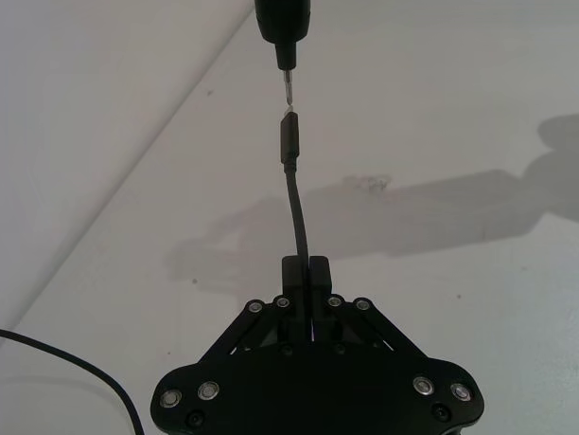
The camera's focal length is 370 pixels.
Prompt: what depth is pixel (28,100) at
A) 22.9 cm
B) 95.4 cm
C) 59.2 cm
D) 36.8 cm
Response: D

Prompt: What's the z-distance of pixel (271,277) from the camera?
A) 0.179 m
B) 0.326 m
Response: B

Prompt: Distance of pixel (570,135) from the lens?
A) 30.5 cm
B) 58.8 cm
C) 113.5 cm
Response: A

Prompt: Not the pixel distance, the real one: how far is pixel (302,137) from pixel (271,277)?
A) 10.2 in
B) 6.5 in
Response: B

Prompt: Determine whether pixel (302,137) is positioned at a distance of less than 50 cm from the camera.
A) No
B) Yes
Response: B

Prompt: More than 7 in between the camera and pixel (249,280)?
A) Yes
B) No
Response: A

